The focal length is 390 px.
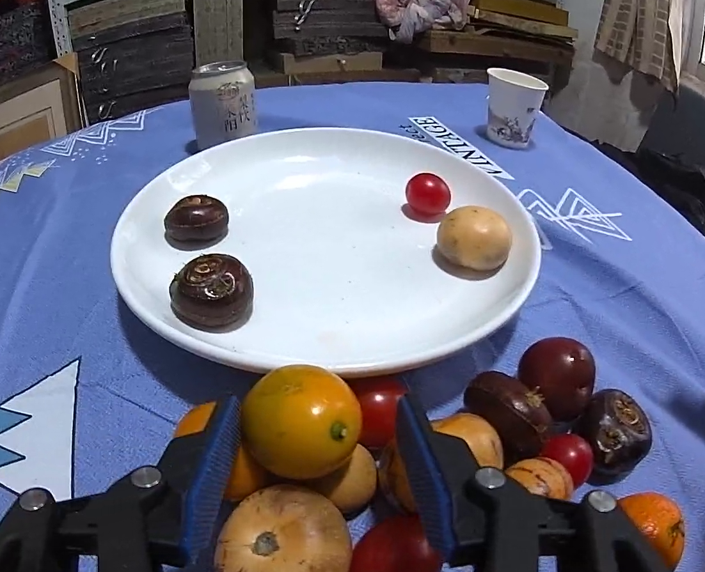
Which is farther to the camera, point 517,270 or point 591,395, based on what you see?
point 517,270

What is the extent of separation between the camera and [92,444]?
141mm

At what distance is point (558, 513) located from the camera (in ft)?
0.220

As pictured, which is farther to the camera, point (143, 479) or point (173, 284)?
point (173, 284)

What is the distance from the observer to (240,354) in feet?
0.459

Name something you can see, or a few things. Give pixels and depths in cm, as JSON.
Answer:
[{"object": "yellow-orange citrus", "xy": [299, 420], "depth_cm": 10.5}, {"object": "drink can", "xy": [221, 105], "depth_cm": 32.9}, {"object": "paper cup", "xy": [514, 107], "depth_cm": 39.2}, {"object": "white plate", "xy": [310, 346], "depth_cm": 18.4}, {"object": "cherry tomato", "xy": [428, 193], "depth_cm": 26.5}, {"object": "pale yellow fruit", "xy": [473, 238], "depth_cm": 21.6}]

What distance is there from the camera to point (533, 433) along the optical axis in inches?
5.05

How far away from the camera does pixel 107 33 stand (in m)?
0.886

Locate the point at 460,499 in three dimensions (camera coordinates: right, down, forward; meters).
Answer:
(0.024, 0.044, 0.072)

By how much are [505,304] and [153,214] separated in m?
0.221

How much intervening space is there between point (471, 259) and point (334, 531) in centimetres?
16.3

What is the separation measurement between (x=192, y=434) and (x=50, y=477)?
112 millimetres

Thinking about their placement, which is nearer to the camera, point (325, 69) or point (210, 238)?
point (210, 238)

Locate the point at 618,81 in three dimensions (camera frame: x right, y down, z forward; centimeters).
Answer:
(110.8, -84.5, 117.9)

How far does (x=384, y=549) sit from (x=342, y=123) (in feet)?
1.405

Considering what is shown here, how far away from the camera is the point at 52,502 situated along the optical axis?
0.054 meters

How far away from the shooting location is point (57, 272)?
225 mm

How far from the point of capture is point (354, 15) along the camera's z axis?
1125 mm
